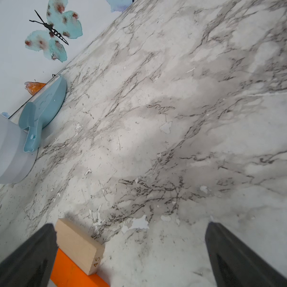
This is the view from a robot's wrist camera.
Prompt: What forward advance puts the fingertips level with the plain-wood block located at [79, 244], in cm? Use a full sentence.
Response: The axial distance from the jaws to the plain-wood block located at [79, 244] is 5.3 cm.

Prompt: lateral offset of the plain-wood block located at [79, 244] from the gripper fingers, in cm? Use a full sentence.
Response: The off-center distance of the plain-wood block located at [79, 244] from the gripper centerline is 5.6 cm left.

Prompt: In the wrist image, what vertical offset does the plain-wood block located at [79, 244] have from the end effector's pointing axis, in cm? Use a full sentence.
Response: The up/down move of the end effector in its own frame that lines it up with the plain-wood block located at [79, 244] is 9.2 cm down.

